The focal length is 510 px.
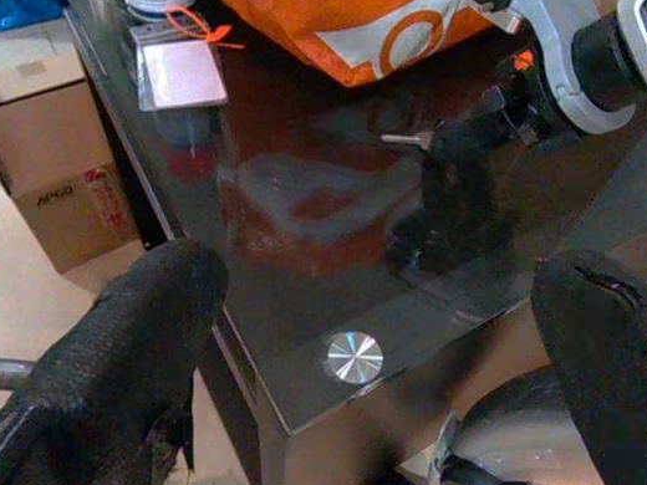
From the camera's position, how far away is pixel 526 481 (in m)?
0.408

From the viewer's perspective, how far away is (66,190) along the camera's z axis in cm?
84.2

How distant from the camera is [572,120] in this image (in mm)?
254

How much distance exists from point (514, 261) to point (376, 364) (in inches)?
4.51

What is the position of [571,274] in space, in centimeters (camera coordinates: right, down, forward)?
(4.3, 0.6, 8.7)

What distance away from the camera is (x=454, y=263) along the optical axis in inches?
12.24

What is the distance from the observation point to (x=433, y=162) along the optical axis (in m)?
0.353

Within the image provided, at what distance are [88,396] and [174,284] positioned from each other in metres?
0.025

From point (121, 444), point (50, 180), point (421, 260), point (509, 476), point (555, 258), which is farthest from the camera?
point (50, 180)

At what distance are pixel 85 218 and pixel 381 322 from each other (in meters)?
0.766

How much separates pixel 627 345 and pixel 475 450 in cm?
40.4

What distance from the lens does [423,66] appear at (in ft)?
1.338

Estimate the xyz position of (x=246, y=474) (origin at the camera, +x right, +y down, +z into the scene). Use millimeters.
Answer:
(-112, 340, 749)

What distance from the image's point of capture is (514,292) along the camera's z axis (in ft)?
0.985

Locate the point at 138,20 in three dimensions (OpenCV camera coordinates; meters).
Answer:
(-0.155, -0.187, 0.421)

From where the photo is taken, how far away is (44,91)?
0.727m

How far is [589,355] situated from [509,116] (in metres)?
0.241

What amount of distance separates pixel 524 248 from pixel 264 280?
0.539 feet

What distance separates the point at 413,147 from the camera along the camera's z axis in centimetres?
35.9

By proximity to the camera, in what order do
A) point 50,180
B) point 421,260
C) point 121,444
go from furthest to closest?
point 50,180 > point 421,260 > point 121,444

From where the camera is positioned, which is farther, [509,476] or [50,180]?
[50,180]

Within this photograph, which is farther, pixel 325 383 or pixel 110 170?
pixel 110 170

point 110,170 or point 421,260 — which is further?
point 110,170
